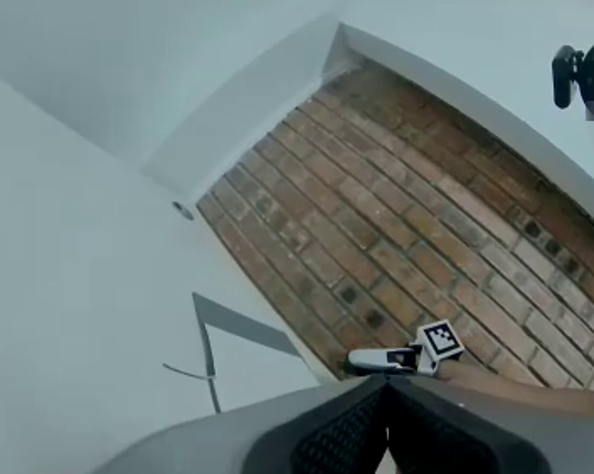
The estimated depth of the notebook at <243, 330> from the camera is 41.6 centimetres.
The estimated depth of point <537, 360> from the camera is 33.6 centimetres.
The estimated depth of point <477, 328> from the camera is 41.1 centimetres.
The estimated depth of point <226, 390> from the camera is 27.1 centimetres.
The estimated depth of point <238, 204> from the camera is 71.8 centimetres.
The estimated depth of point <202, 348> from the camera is 31.0 centimetres.
